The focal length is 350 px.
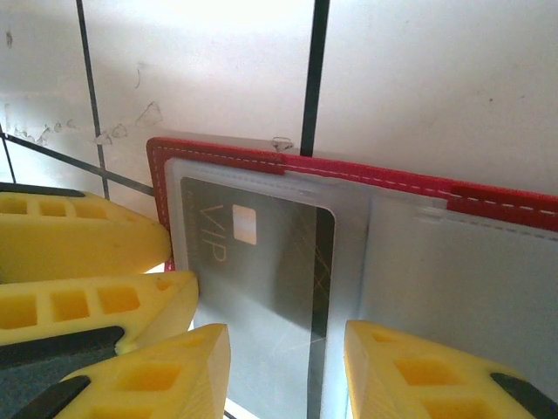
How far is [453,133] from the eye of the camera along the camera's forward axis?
7.2cm

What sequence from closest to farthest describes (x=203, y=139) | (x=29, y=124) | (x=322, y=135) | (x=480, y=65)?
(x=480, y=65)
(x=322, y=135)
(x=203, y=139)
(x=29, y=124)

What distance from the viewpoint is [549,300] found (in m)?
0.07

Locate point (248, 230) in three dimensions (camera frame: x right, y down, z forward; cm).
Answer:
(-0.9, 0.5, 10.1)

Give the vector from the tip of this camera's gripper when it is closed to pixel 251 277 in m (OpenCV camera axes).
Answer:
(-0.010, -0.015, 0.012)

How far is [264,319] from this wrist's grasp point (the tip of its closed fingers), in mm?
16

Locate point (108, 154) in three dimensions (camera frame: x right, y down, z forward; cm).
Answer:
(-7.2, -2.5, 14.6)

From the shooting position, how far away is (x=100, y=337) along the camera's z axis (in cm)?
8.1

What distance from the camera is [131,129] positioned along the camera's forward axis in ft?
0.43

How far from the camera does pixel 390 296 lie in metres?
0.09

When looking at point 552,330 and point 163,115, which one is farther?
point 163,115

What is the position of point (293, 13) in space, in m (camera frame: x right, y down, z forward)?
(0.004, -0.049, 0.083)

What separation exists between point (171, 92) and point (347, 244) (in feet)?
0.25

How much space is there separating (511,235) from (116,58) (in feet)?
0.44

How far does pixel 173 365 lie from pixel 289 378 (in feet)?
0.17

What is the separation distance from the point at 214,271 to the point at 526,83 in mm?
96

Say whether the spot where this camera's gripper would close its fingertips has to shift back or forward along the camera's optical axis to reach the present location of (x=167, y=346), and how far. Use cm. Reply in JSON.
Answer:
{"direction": "back", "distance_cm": 1.7}

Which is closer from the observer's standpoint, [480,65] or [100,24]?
[480,65]

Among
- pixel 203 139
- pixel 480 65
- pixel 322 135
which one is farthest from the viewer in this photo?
pixel 203 139

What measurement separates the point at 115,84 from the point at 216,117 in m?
0.05

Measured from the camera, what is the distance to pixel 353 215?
83 millimetres

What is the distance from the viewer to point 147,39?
113 mm

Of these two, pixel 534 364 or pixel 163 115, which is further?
pixel 163 115

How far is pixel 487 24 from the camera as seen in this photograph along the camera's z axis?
6.4 centimetres

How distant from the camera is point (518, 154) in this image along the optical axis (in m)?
0.07

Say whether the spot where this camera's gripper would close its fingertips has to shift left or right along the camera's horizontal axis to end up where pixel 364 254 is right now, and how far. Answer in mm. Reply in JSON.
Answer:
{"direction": "right", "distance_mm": 19}

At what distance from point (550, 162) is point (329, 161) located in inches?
1.79
